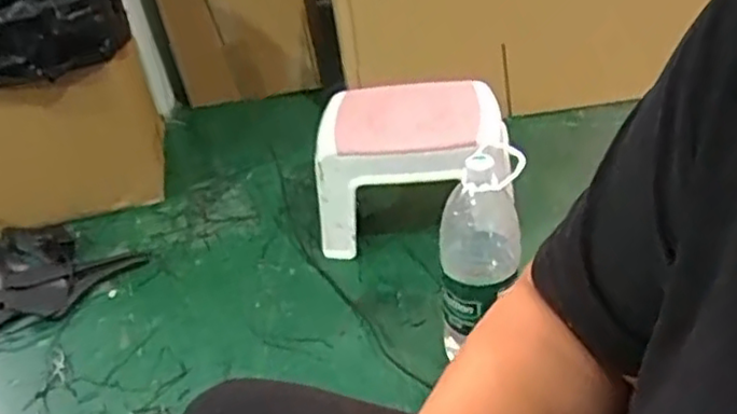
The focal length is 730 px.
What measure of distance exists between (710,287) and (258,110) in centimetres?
136.1

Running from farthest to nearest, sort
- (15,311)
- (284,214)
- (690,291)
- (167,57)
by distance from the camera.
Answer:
(167,57) > (284,214) > (15,311) > (690,291)

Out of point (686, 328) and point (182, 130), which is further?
point (182, 130)

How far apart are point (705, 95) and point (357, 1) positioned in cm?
121.5

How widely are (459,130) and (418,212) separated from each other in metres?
0.236

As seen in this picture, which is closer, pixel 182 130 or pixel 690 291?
pixel 690 291

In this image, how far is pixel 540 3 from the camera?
141.0cm

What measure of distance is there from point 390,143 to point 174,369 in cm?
47.3

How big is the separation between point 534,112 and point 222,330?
73.2 centimetres

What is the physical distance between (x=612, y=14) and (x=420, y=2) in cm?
37.1

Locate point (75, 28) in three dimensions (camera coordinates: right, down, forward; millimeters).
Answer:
(-461, -281, 1152)

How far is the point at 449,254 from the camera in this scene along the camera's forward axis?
946mm

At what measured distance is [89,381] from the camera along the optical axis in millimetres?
1068

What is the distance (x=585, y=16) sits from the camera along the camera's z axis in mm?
1410

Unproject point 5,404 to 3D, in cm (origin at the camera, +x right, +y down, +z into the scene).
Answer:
(-52.3, 28.5, 105.4)

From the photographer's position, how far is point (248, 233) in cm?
130.0

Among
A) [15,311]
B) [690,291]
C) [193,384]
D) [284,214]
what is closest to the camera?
[690,291]

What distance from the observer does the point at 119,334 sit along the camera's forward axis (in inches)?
44.28

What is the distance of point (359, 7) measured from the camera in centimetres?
142.9

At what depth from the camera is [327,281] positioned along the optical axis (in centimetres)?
118.5

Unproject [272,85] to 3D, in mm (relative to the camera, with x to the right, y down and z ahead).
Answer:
(-284, -356, 2149)

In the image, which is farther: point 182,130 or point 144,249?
point 182,130

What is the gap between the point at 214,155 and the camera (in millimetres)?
1481
